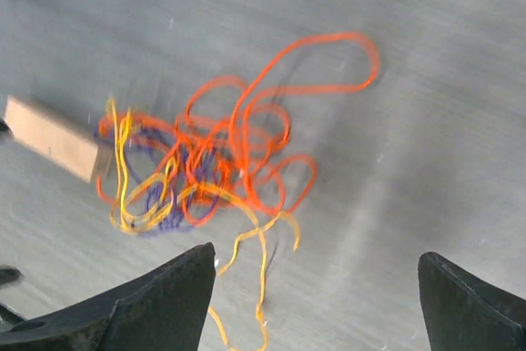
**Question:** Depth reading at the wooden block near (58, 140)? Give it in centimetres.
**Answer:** 24.9 centimeters

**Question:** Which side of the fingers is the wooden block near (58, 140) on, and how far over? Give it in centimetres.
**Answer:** left: 16.6 centimeters

